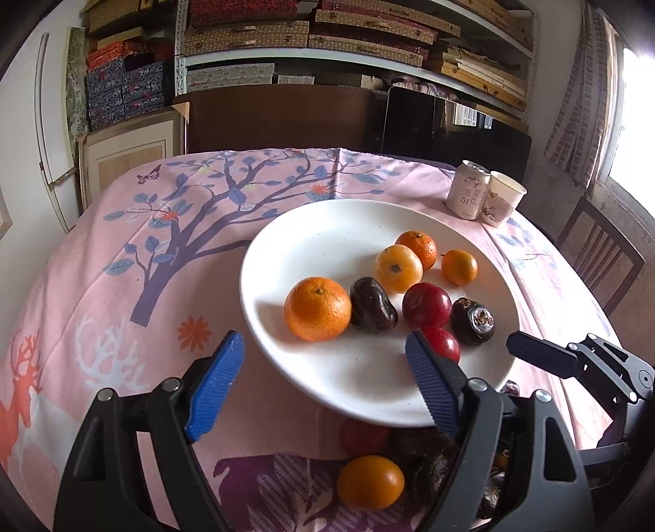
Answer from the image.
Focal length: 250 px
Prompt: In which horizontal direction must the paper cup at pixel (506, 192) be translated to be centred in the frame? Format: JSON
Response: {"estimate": "left"}

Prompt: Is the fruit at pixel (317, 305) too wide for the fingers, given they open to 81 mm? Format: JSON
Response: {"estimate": false}

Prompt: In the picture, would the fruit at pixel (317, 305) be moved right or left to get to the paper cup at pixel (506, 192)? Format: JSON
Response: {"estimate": "right"}

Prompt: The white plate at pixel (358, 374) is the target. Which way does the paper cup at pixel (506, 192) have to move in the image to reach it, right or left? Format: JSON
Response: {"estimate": "left"}

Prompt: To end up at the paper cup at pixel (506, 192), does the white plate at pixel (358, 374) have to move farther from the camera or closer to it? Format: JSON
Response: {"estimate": "farther"}

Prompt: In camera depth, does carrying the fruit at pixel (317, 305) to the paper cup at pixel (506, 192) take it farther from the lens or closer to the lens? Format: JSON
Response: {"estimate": "farther"}

